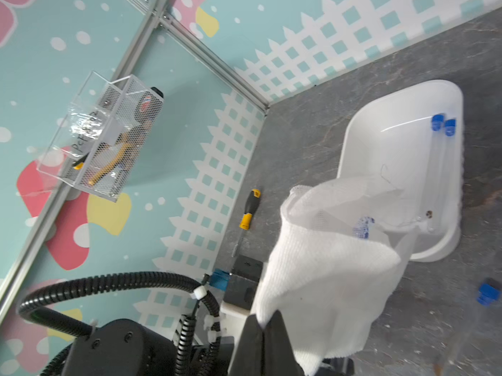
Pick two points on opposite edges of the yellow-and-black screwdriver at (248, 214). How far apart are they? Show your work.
Physical size ≈ 18.4 cm
Edges: (234, 256), (257, 189)
Size in pixels = √((257 − 234)² + (256 − 189)²) = 71 px
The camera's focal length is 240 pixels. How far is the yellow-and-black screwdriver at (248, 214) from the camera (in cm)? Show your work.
Depth = focal length × physical size / size in pixels = 240 × 18.4 / 71 = 62.2 cm
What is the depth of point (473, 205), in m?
0.31
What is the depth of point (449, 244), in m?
0.27
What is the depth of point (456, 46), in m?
0.41
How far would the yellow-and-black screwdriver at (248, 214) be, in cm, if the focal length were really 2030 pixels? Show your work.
Depth = focal length × physical size / size in pixels = 2030 × 18.4 / 71 = 526.1 cm
